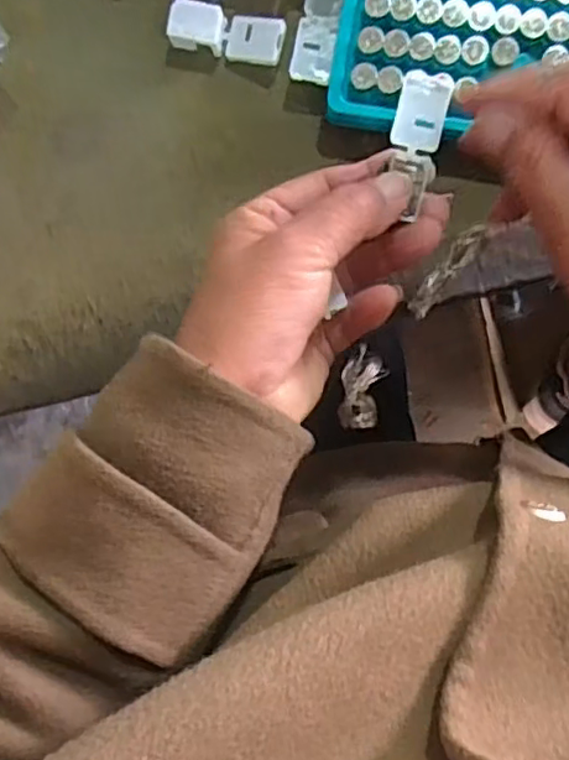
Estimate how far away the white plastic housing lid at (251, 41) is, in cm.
32.2
